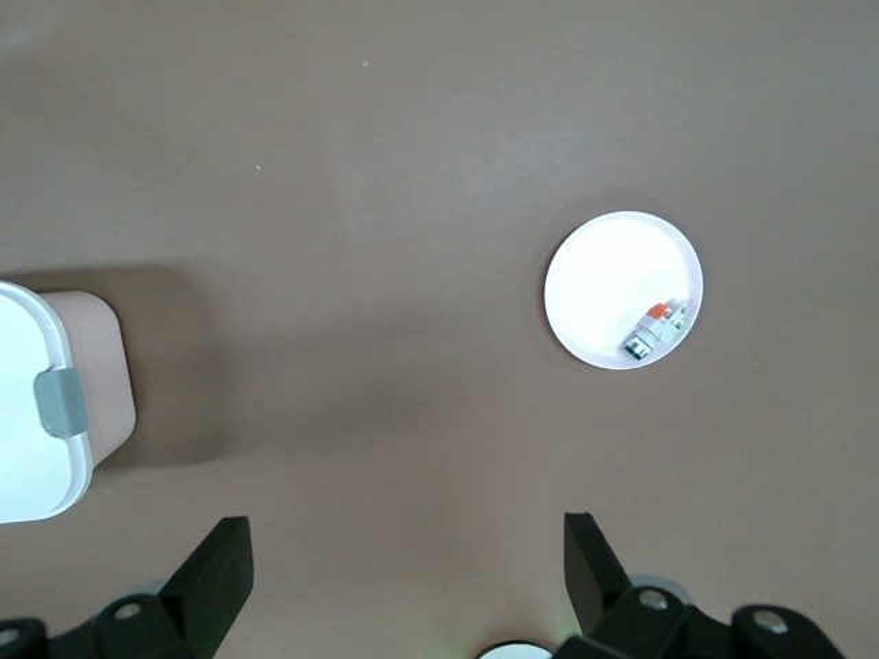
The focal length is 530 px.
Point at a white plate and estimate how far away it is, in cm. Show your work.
Pixel: (626, 261)
Endpoints: (545, 290), (702, 290)
Span in pixels = 702 - 545 = 157 px
True span ≈ 18.4 cm
Depth = focal length × true span / span in pixels = 530 × 18.4 / 157 = 62.1 cm
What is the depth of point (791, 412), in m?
0.663
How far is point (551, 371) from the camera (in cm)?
65.2
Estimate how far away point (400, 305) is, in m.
0.637
